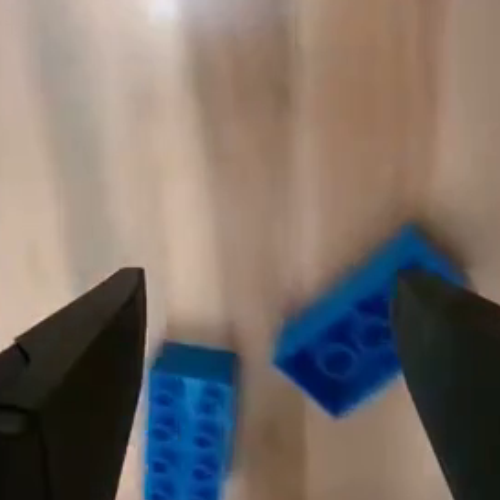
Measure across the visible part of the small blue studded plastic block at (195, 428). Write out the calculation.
Real span ≈ 3.2 cm
Endpoints: (149, 425), (233, 432)
Span in pixels = √((233 - 149)² + (432 - 425)²) = 84 px
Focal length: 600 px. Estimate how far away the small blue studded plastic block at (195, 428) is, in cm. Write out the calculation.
Distance from the camera = focal length × real span / span in pixels = 600 × 3.2 / 84 = 22.9 cm
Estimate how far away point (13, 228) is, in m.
0.221
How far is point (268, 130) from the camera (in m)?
0.192
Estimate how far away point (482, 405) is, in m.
0.077
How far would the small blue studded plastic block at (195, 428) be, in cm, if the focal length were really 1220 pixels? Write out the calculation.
Distance from the camera = focal length × real span / span in pixels = 1220 × 3.2 / 84 = 46.5 cm
